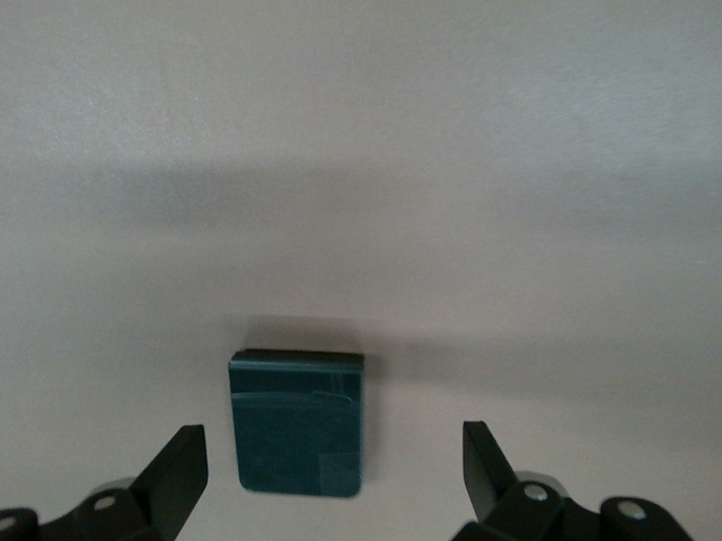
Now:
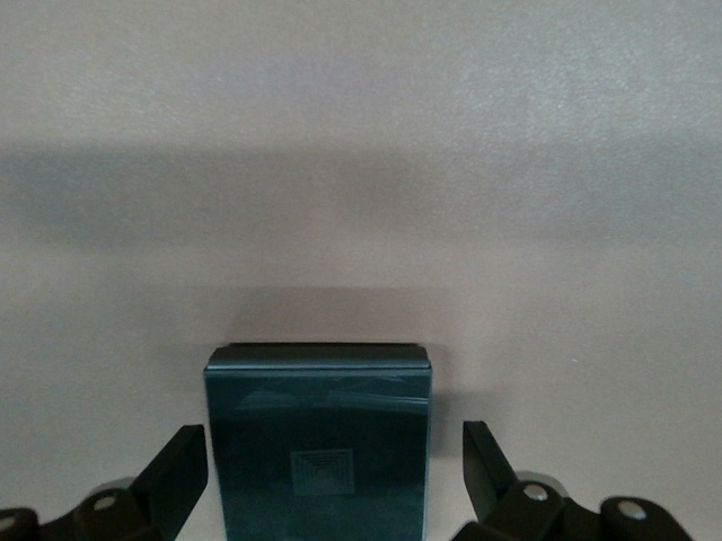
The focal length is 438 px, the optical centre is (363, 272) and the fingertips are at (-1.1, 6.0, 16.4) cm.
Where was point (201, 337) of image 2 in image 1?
[224, 342]
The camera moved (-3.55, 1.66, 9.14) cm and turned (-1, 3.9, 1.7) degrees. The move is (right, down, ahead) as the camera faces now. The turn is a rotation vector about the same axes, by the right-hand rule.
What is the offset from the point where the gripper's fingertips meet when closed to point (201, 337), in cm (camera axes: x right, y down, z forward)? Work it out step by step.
Match in image 1: (224, 342)
Lens distortion: small
With the camera's turn undone = (224, 342) rotated by (1, -3.9, -1.7) degrees = (193, 340)
Shift in x = 193 − 201 = -8 px, too small to triangulate
Depth by eye ≈ 14.8 cm
Right of the camera = (x − centre x) × depth ÷ focal length = (201 − 363) × 14.8 ÷ 438 = -5.5 cm
Down from the camera = (y − centre y) × depth ÷ focal length = (337 − 272) × 14.8 ÷ 438 = 2.2 cm
From the fingertips = (right, down, depth) − fingertips = (-5.5, 2.2, 14.8) − (-1.1, 6.0, 16.4) = (-4.4, -3.8, -1.6) cm
Between the fingers? no
